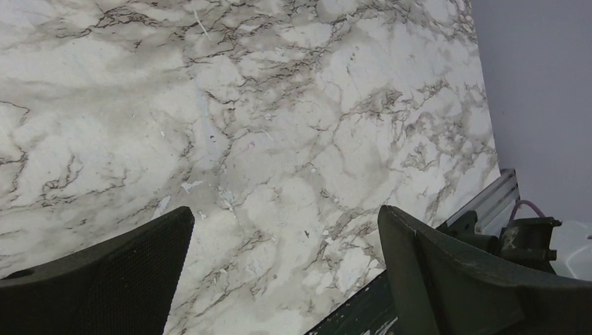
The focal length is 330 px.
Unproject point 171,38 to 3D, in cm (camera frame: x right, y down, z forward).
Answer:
(-9.7, -10.1, 25.7)

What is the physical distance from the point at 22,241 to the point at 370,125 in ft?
1.126

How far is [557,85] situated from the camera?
0.584 meters

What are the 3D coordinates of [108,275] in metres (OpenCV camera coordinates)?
(-0.047, 0.027, 0.082)

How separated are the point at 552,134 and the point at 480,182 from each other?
178 mm

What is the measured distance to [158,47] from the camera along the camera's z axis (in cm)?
25.0

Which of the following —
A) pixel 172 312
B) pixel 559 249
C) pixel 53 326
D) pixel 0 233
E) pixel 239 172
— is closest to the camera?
pixel 53 326

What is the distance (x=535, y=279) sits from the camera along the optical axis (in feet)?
0.216

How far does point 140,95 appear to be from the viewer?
24.0 centimetres

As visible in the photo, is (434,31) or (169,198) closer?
(169,198)

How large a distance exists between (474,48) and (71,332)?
72.4cm

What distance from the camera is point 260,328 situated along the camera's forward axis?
290mm

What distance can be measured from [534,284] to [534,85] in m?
0.708

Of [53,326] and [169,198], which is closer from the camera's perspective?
[53,326]

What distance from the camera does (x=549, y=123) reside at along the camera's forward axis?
2.005 feet

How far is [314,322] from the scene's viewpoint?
0.328m

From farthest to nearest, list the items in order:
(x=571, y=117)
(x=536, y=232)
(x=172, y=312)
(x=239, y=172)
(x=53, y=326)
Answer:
1. (x=571, y=117)
2. (x=536, y=232)
3. (x=239, y=172)
4. (x=172, y=312)
5. (x=53, y=326)

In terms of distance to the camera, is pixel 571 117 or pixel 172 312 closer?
pixel 172 312

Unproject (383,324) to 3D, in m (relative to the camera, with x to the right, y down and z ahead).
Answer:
(0.108, 0.193, 0.393)

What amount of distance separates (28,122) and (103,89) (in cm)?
4.7

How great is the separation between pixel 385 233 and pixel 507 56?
657mm

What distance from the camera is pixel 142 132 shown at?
239 mm

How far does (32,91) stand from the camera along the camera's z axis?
7.92 inches
